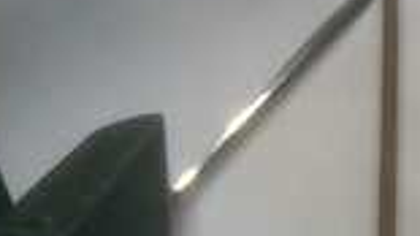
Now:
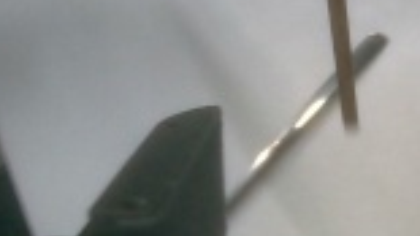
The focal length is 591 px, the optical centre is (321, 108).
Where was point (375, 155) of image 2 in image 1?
[364, 101]
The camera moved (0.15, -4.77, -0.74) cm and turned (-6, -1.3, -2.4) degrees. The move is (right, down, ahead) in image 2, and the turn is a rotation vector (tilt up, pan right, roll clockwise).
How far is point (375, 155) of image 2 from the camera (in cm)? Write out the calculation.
In image 1: (364, 101)
Lens distortion: small
Corrected for the turn = (364, 101) rotated by (6, 1.3, 2.4) degrees = (379, 41)
Shift in y = 41 - 155 = -114 px
Pixels from centre = 41 - 108 = -67 px
Depth = (focal length · move down - pixels from centre · move ahead) / shift = (591 · (-4.77) - (-67) · (-0.74)) / (-114) = (-2819.07 - 49.58) / (-114) = -2868.65 / (-114) = 25.2 cm
